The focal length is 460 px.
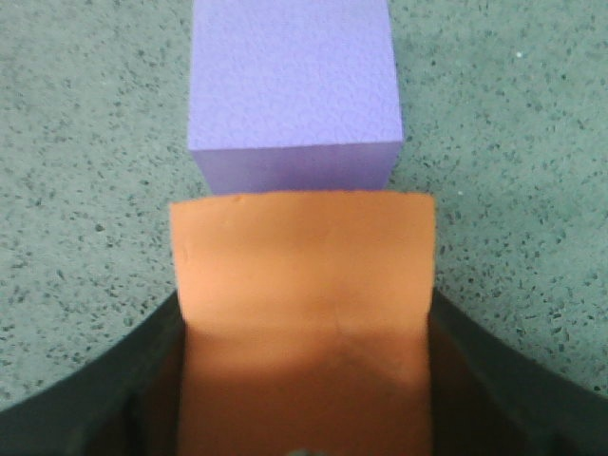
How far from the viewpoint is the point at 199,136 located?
5.12 inches

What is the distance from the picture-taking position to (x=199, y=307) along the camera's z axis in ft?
0.31

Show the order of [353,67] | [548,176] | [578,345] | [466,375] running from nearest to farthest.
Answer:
[466,375]
[353,67]
[578,345]
[548,176]

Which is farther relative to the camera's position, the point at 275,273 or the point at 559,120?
the point at 559,120

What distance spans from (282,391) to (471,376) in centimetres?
3.7

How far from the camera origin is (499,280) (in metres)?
0.17

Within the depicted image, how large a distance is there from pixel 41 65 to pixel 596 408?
0.23m

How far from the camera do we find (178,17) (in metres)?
0.22

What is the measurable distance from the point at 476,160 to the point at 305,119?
0.09 metres

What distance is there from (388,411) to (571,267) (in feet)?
0.38

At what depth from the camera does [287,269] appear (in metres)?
0.10

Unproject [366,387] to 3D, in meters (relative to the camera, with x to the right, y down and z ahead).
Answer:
(0.012, 0.036, 0.095)

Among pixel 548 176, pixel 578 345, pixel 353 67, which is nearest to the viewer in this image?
pixel 353 67

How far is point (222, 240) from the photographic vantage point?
0.310 ft

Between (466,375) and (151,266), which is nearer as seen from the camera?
(466,375)

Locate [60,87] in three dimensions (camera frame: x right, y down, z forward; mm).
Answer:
(-108, -52, 207)

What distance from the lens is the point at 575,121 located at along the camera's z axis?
0.641 ft

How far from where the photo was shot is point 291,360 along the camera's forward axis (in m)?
0.09

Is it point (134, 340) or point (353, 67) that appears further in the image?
point (353, 67)

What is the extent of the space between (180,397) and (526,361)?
66 mm

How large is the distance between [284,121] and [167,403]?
0.08m

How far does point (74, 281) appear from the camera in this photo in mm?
177

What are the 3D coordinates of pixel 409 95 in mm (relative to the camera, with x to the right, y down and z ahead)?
(45, -48, 201)
